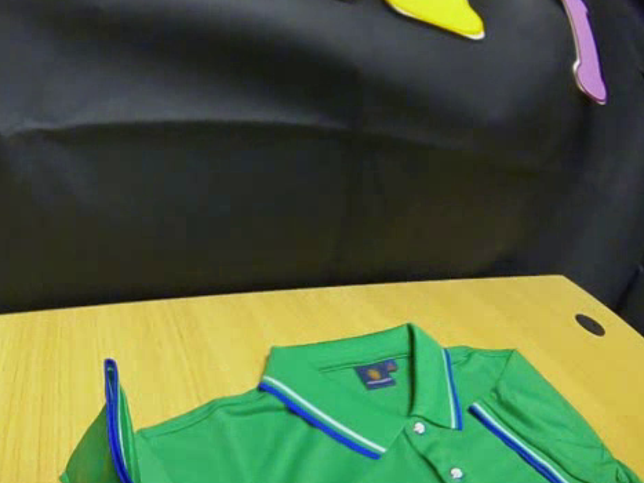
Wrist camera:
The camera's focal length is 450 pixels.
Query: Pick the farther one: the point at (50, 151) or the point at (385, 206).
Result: point at (385, 206)
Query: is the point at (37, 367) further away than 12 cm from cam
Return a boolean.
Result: True
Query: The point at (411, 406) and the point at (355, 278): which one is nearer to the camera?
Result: point at (411, 406)
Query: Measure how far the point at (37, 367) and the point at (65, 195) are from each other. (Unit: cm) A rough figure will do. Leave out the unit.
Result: 15
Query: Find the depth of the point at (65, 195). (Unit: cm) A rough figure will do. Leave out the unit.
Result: 30
